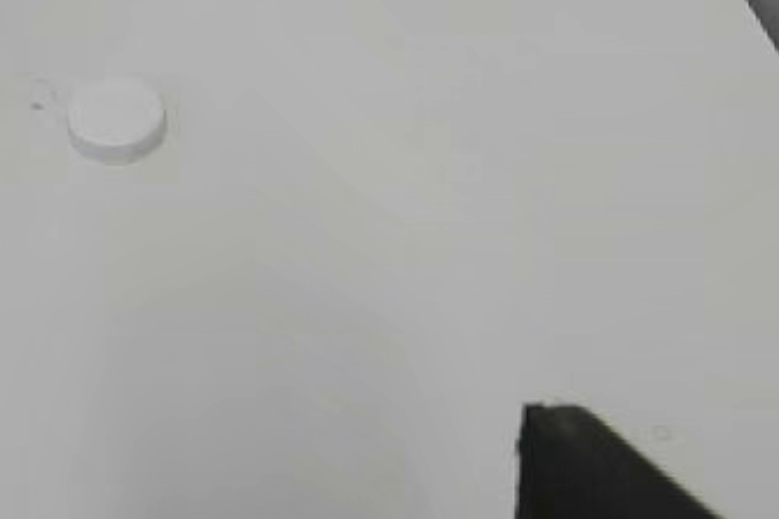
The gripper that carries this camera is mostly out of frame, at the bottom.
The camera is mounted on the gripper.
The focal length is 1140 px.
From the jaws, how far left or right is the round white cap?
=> Left 47 millimeters.
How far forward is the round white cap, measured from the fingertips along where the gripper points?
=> 352 millimeters.
